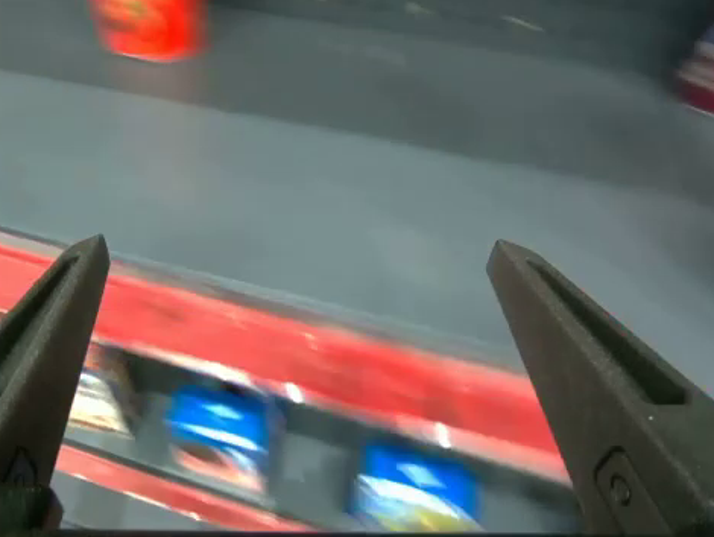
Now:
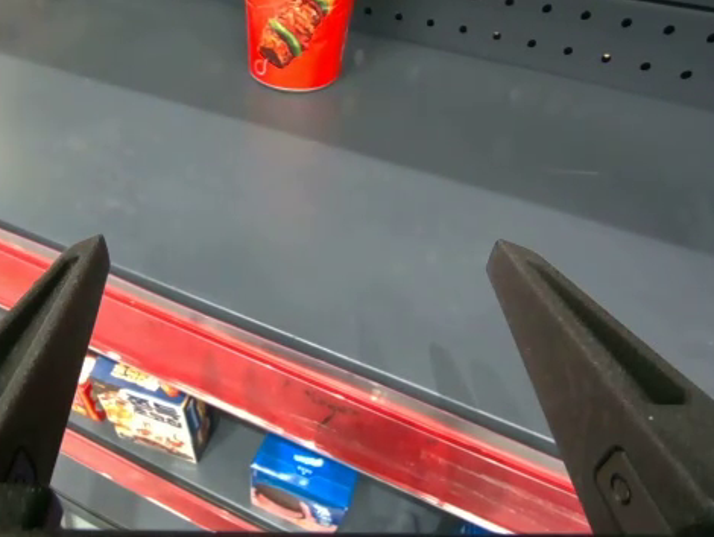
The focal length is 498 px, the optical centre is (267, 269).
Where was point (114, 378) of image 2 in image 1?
hidden
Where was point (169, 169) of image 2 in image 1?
[37, 135]
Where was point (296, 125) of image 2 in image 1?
[160, 89]
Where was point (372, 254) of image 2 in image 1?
[222, 188]
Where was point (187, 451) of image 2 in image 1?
[117, 425]
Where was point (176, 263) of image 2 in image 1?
[41, 212]
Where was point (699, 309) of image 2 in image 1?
[500, 205]
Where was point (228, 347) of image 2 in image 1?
hidden
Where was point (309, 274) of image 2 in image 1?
[163, 209]
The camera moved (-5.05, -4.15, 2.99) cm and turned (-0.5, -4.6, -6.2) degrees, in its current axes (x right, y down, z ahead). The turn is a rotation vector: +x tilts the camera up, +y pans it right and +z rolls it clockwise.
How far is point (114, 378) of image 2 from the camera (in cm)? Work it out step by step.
In image 1: hidden, so can't triangulate
Depth by eye ≈ 46.6 cm
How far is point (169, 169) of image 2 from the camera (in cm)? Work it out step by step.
In image 1: (37, 135)
Lens distortion: small
With the camera's turn undone = (37, 135) rotated by (0.5, 4.6, 6.2) degrees = (99, 113)
Parallax in x = 99 - 169 = -70 px
Pixels from centre = 99 - 267 = -168 px
Depth = (focal length × move right - pixels from centre × move ahead) / parallax = (498 × (-5.05) - (-168) × 2.99) / (-70) = (-2514.9 - (-502.32)) / (-70) = -2012.58 / (-70) = 28.8 cm
